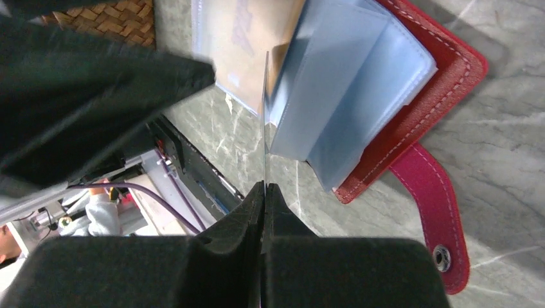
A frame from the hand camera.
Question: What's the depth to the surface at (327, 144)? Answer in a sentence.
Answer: The distance between the lens and the surface at (327, 144) is 140 mm.

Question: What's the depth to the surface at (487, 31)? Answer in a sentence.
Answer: The distance between the lens and the surface at (487, 31) is 83 mm.

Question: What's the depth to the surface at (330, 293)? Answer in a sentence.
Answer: The distance between the lens and the surface at (330, 293) is 29 mm.

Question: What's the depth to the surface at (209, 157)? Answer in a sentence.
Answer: The distance between the lens and the surface at (209, 157) is 336 mm.

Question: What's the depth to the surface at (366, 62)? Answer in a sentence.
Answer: The distance between the lens and the surface at (366, 62) is 105 mm.

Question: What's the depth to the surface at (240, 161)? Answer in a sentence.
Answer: The distance between the lens and the surface at (240, 161) is 267 mm.

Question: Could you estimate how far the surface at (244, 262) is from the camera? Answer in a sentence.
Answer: Relative to the camera, the surface at (244, 262) sits at a depth of 54 mm.

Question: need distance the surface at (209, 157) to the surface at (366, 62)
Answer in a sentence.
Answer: The distance of the surface at (209, 157) from the surface at (366, 62) is about 262 mm.

